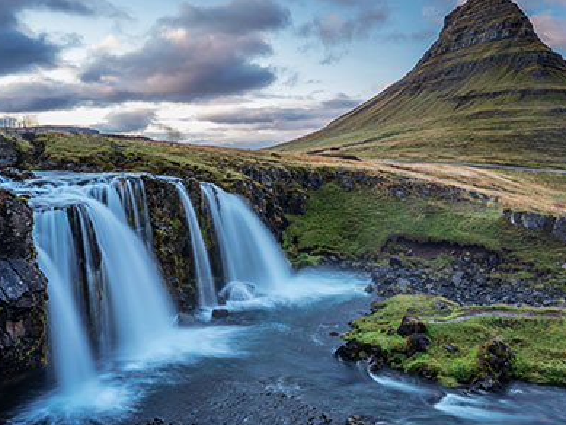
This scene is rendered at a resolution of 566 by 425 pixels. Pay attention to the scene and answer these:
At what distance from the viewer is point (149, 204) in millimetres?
30707

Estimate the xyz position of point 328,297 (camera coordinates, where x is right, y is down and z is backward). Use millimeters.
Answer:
(3552, 6426, -31465)

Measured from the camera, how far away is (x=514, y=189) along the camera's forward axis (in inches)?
2454

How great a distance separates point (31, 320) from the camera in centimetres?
1924

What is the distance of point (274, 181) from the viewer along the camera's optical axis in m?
49.2

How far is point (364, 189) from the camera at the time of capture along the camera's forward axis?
5176 cm

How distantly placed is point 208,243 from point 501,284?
914 inches

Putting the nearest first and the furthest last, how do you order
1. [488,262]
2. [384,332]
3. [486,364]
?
1. [486,364]
2. [384,332]
3. [488,262]

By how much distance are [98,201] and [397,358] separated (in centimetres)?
2074

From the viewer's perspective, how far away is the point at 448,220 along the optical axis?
42551mm

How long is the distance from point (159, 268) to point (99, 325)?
19.2 ft

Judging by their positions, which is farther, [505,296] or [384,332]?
[505,296]

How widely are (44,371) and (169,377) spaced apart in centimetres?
530

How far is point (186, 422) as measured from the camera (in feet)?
54.2

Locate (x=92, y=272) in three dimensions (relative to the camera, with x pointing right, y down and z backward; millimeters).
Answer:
(-10456, 3316, -24431)

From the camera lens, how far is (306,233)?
44.3 metres

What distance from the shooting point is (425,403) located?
16.6 meters

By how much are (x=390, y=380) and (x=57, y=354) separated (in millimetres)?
15409

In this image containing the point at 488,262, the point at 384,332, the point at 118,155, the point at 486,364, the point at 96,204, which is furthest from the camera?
the point at 118,155

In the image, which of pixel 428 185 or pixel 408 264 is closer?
pixel 408 264

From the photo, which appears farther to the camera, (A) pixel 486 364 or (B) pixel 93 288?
(B) pixel 93 288

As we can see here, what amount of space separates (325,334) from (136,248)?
13.4 meters

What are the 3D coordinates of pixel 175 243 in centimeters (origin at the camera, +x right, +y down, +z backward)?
(-757, 220, -3083)
